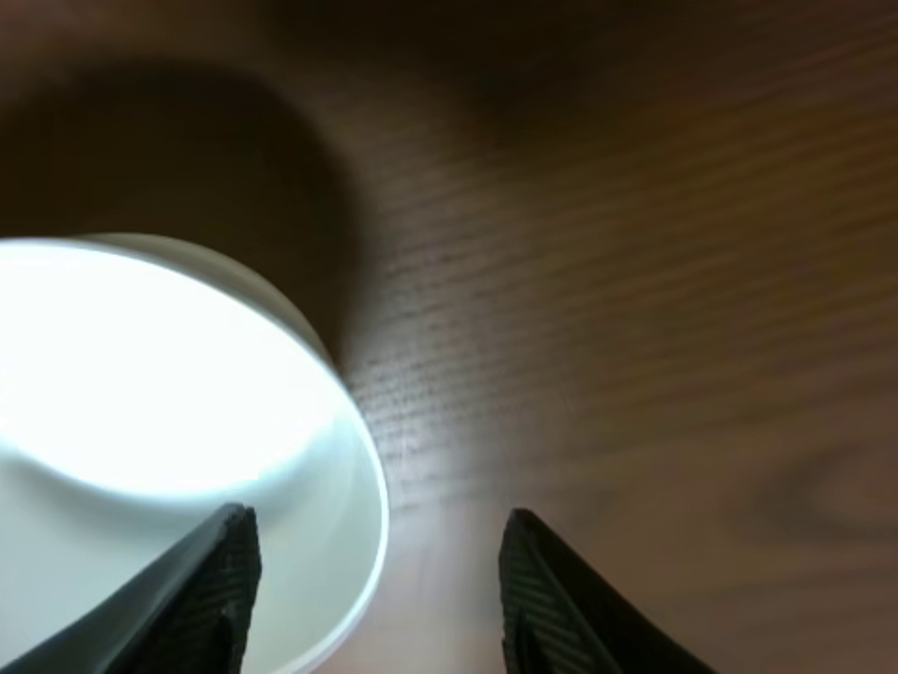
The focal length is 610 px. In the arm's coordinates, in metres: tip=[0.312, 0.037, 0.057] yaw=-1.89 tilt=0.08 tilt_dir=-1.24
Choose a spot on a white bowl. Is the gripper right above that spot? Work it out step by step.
White bowl: pixel (51, 392)
Spot straight below the gripper: (357, 371)
Gap right in the image: about -0.078 m
Gap up in the image: about -0.004 m
Image right, in the arm's axes = (cos(yaw), sin(yaw)) = (cos(-1.89), sin(-1.89)) = (-0.314, -0.949)
Image up, in the arm's axes = (-sin(yaw), cos(yaw)) = (0.949, -0.314)
Move = gap right * image right + gap up * image up = -0.078 * (-0.314, -0.949) + (-0.004) * (0.949, -0.314) = (0.021, 0.075) m
New position = tip + move = (0.312, 0.037) + (0.021, 0.075) = (0.333, 0.112) m
Distance to move = sqrt(0.021^2 + 0.075^2) = 0.078 m
Lined up (within 0.02 m)? 0.078 >= 0.02, so no
